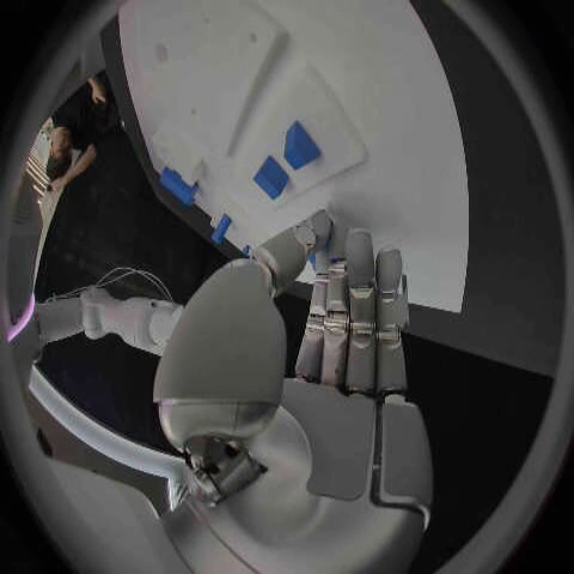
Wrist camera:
Which is the more faraway one, the spot at (213, 214) or the spot at (390, 179)? the spot at (213, 214)
Measure the straight-line distance from the spot at (390, 179) to the spot at (417, 362). Give it in mm. A rough figure will do. around 502 mm
Find which of the spot at (417, 362) and the spot at (249, 165) lies farther from the camera. the spot at (417, 362)
how far is it the spot at (226, 194) to the spot at (391, 175)
Give it in mm. A rough figure will do. around 196 mm
Which is nearer in depth, the spot at (391, 175) or the spot at (376, 239)? the spot at (391, 175)
The spot at (226, 194) is how far from the camera in mm? A rough figure will do. around 198 mm
Estimate the real-world distance between the spot at (213, 214) and the spot at (249, 165). Give it in mm. A rough figure will do. around 213 mm
